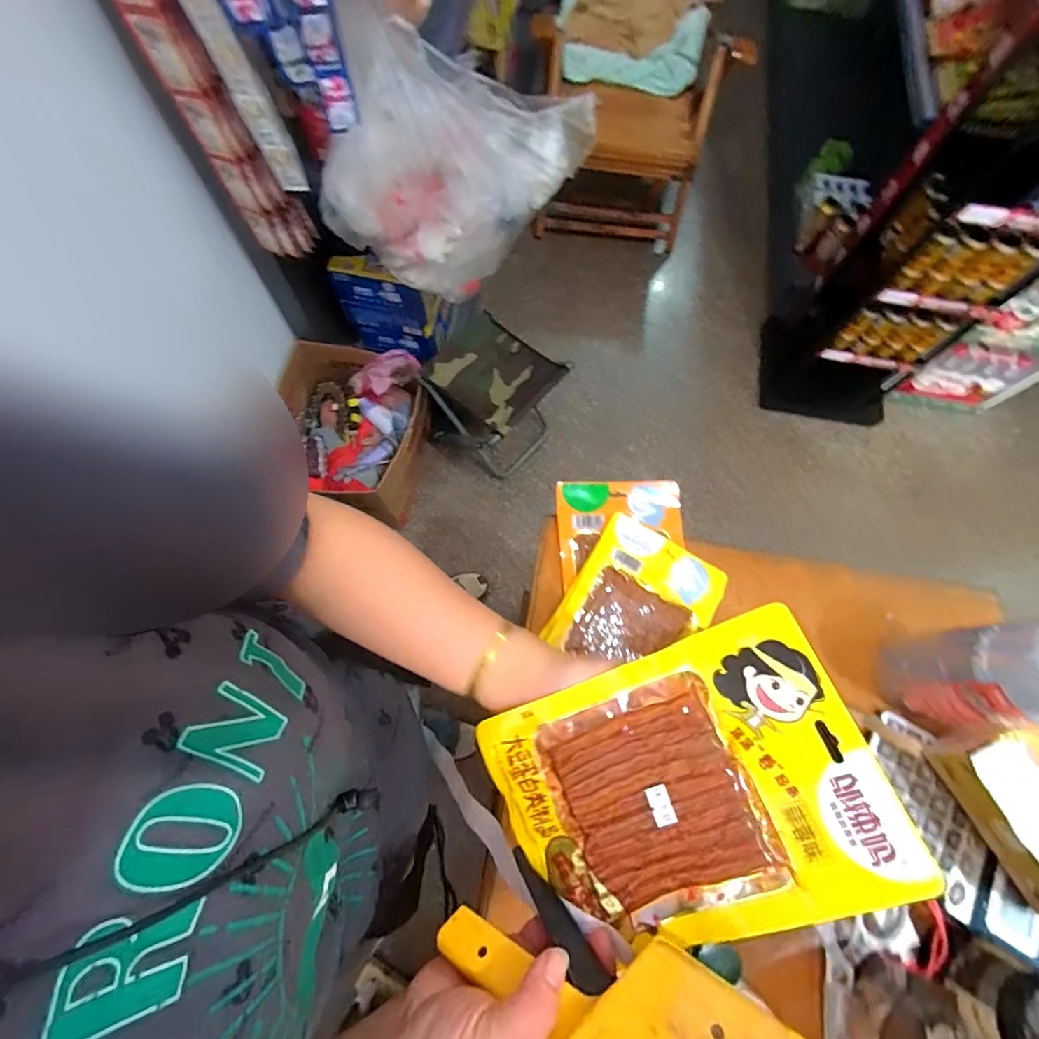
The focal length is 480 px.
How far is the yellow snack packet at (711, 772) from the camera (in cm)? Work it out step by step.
Edges: (530, 863), (859, 727)
Real span ≈ 21.8 cm
Span in the image = √((859 − 530)² + (863 − 727)²) = 356 px
Distance = focal length × real span ÷ span in the image = 480 × 21.8 ÷ 356 = 29.4 cm
